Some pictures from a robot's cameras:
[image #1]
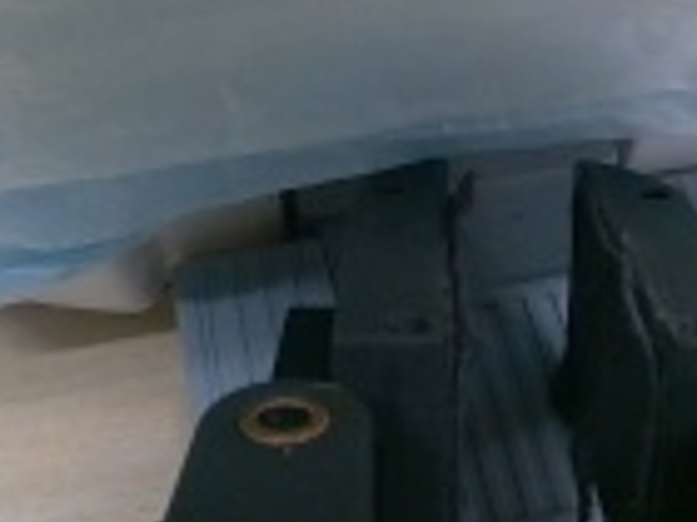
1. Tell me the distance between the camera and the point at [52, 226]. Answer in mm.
Seen from the camera, the point at [52, 226] lies at a depth of 100mm.
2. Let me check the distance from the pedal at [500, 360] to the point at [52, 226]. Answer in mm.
The straight-line distance between the pedal at [500, 360] and the point at [52, 226] is 43mm.
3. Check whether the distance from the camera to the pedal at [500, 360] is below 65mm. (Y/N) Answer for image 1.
N
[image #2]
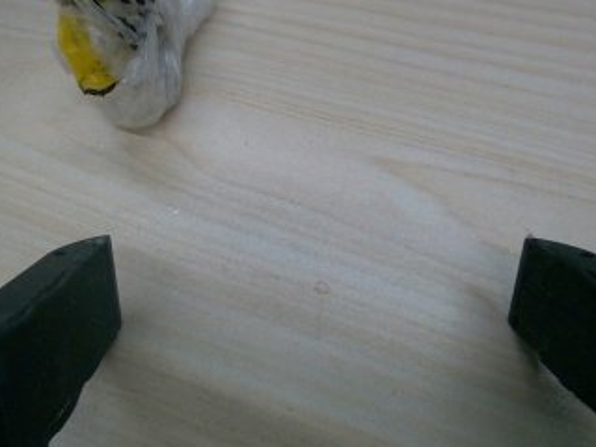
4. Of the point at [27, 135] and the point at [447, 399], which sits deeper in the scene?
Out of the point at [27, 135] and the point at [447, 399], the one further from the camera is the point at [27, 135].
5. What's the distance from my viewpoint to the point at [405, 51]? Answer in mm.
The distance between the camera and the point at [405, 51] comes out to 140mm.
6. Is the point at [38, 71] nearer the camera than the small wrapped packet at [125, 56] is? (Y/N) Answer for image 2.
N
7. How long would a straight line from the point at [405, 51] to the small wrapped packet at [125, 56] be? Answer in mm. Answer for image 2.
Taking depth into account, the point at [405, 51] and the small wrapped packet at [125, 56] are 91mm apart.
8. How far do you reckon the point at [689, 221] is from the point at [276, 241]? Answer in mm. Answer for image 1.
The direct distance between the point at [689, 221] and the point at [276, 241] works out to 46mm.
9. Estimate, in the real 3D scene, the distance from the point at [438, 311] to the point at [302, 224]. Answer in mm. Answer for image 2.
The distance from the point at [438, 311] to the point at [302, 224] is 40mm.
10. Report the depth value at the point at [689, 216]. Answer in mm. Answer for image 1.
Seen from the camera, the point at [689, 216] lies at a depth of 88mm.
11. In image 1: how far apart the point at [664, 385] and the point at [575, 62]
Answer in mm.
Straight-line distance, the point at [664, 385] to the point at [575, 62]: 29mm.
